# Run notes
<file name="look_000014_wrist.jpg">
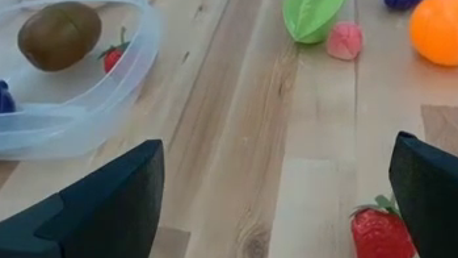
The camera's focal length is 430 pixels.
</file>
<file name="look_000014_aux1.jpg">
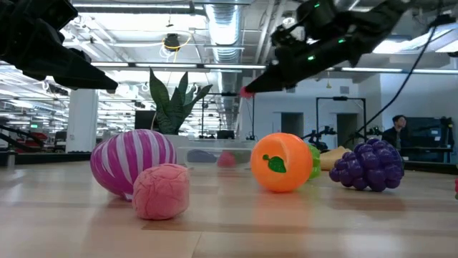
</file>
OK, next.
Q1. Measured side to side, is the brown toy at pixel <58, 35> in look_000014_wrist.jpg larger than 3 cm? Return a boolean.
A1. True

